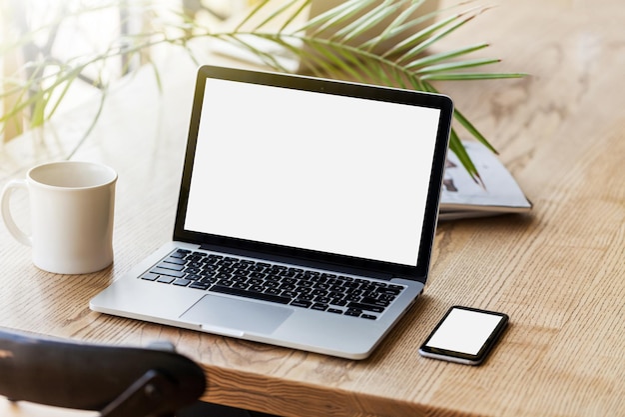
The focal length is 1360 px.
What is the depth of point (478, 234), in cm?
163.2
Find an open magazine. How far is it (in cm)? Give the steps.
Pixel: (478, 194)
Endpoints: (443, 181), (531, 203)
Apparent size = sqrt((531 - 443)^2 + (203 - 181)^2) = 91 px
True size: about 11.4 cm
Depth = focal length * true size / apparent size = 1360 * 11.4 / 91 = 170.4 cm
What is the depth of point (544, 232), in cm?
164.4
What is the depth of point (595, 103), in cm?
219.5
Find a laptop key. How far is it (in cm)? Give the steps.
Pixel: (250, 294)
Endpoints: (211, 287), (290, 300)
Apparent size = sqrt((290 - 211)^2 + (300 - 287)^2) = 80 px
True size: about 8.3 cm
Depth = focal length * true size / apparent size = 1360 * 8.3 / 80 = 141.1 cm
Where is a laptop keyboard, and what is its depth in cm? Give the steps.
Pixel: (275, 283)
Endpoints: (155, 265), (392, 299)
Apparent size = sqrt((392 - 155)^2 + (299 - 265)^2) = 239 px
True size: about 25.2 cm
Depth = focal length * true size / apparent size = 1360 * 25.2 / 239 = 143.4 cm
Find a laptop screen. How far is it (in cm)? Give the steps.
Pixel: (312, 171)
Endpoints: (195, 153), (428, 187)
Apparent size = sqrt((428 - 195)^2 + (187 - 153)^2) = 235 px
True size: about 25.9 cm
Depth = focal length * true size / apparent size = 1360 * 25.9 / 235 = 149.9 cm
